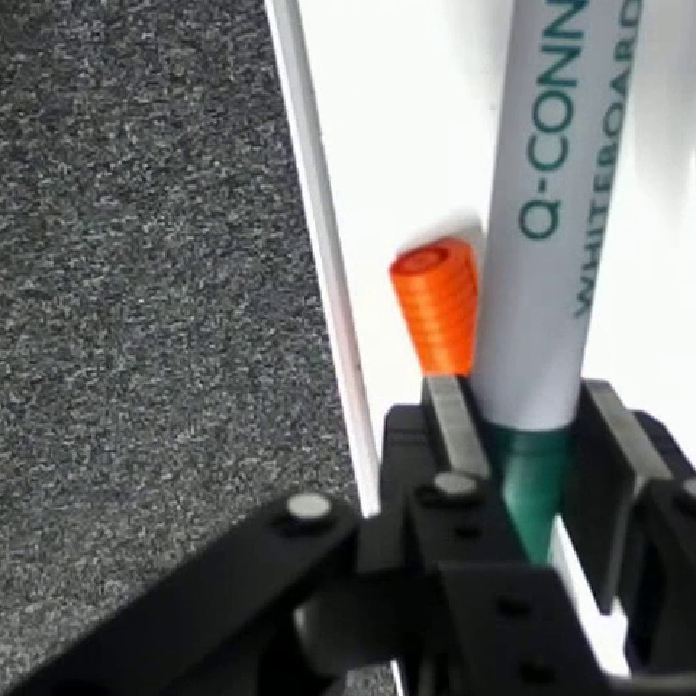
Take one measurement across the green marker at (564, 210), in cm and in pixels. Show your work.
Real size: about 1.7 cm
Edge pixels: (490, 200), (606, 216)
Size in the image = sqrt((606 - 490)^2 + (216 - 200)^2) = 117 px
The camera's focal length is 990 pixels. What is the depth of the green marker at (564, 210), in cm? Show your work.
Distance = focal length * real size / size in the image = 990 * 1.7 / 117 = 14.4 cm
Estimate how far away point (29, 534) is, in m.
1.028
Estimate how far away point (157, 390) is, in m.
0.976
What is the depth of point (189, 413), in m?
0.994
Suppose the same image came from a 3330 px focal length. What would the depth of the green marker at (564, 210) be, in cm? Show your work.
Distance = focal length * real size / size in the image = 3330 * 1.7 / 117 = 48.4 cm
